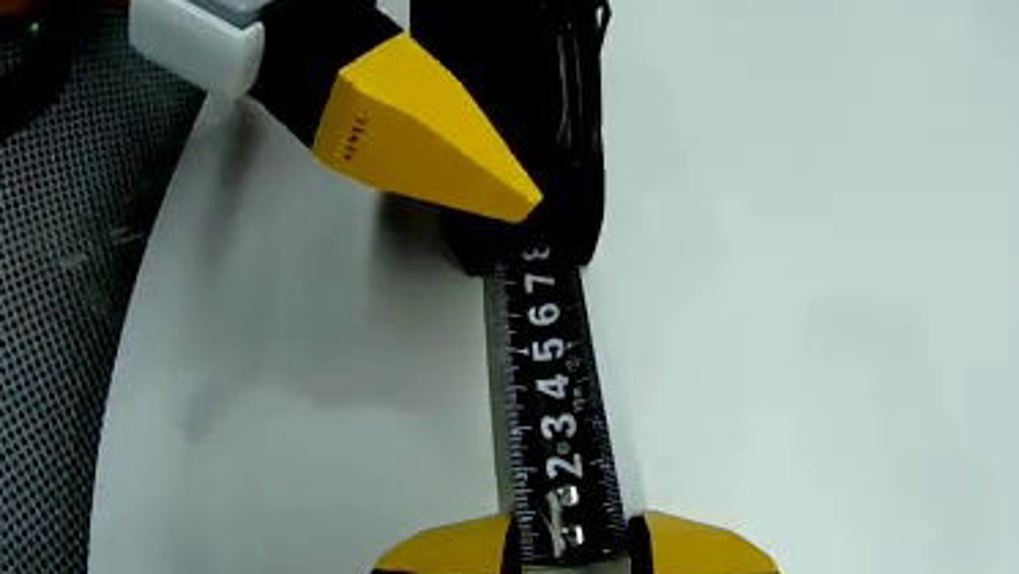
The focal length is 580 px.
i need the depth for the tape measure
4.3 inches
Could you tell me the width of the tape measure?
1.0 inches
